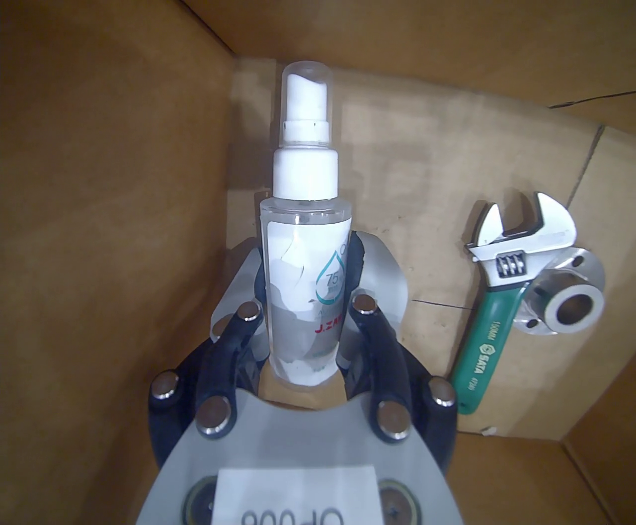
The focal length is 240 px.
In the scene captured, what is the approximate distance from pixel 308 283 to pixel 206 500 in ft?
0.232

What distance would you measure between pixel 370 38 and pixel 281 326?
0.376 ft

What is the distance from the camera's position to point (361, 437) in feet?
0.178

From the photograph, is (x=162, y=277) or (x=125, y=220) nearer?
(x=125, y=220)

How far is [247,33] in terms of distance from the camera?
7.9 centimetres

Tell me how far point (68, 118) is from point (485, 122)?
5.65 inches

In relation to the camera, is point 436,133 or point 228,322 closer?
point 228,322

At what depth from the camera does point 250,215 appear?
0.429 ft

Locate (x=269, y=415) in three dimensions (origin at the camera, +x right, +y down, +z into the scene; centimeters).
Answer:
(-1.0, 3.9, 5.9)

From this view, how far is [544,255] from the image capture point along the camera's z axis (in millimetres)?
106

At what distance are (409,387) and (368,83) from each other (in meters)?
0.118

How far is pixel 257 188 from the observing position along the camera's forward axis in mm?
124

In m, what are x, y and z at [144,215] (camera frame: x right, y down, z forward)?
(-0.049, -0.012, 0.069)

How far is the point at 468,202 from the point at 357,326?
8.9 cm

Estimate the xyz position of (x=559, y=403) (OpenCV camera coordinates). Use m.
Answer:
(0.189, 0.110, 0.163)

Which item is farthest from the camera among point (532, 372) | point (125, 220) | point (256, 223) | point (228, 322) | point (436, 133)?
point (532, 372)

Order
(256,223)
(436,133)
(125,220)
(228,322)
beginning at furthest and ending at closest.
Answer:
1. (256,223)
2. (436,133)
3. (228,322)
4. (125,220)

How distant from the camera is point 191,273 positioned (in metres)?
0.104

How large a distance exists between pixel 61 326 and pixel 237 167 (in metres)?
0.095

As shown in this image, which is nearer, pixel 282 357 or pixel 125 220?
pixel 125 220

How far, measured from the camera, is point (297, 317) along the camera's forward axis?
10.7 centimetres

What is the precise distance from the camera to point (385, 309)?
0.090 m

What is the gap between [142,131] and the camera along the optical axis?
0.062 metres
